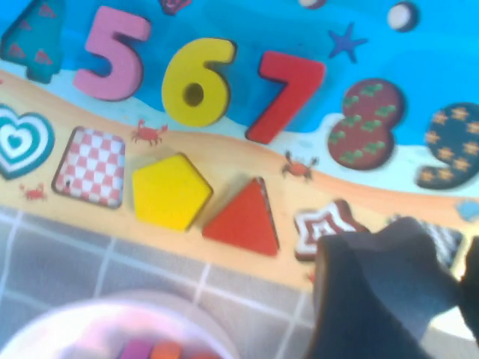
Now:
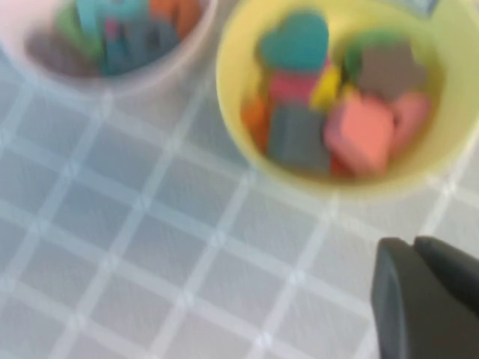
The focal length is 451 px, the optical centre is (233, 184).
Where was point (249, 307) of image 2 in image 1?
out of view
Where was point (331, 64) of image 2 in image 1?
out of view
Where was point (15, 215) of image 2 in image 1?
out of view
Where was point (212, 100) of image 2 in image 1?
out of view
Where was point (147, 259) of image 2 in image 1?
out of view
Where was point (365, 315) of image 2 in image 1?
out of view
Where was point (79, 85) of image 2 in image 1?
out of view
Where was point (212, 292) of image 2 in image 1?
out of view
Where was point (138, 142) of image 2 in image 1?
out of view
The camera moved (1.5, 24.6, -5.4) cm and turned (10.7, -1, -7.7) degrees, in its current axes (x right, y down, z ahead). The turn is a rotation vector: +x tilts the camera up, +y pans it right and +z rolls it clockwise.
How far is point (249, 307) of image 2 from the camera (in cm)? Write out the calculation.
In image 1: out of view, so can't triangulate
Estimated depth ≈ 24.0 cm
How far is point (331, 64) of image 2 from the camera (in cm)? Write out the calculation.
In image 1: out of view, so can't triangulate
Estimated depth ≈ 23.4 cm
